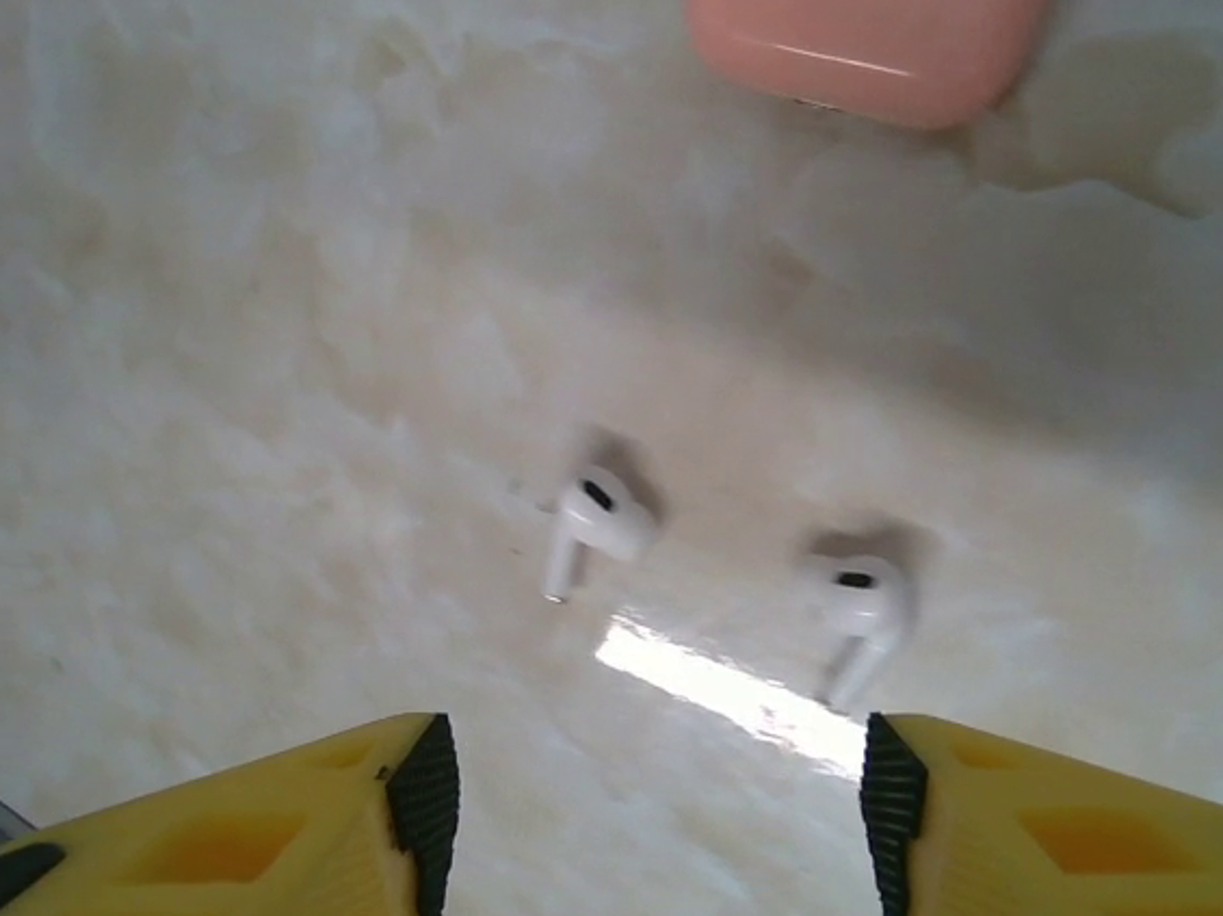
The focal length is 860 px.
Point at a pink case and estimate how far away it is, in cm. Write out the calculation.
Position in the image: (879, 11)
Edge pixels: (689, 16), (1040, 16)
Apparent span = 1040 - 689 = 351 px
Actual span ≈ 5.8 cm
Depth = focal length × actual span / apparent span = 860 × 5.8 / 351 = 14.2 cm
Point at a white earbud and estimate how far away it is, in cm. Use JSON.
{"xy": [600, 516], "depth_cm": 17.2}
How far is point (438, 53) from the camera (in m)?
0.19
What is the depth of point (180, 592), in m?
0.24
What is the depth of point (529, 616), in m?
0.20
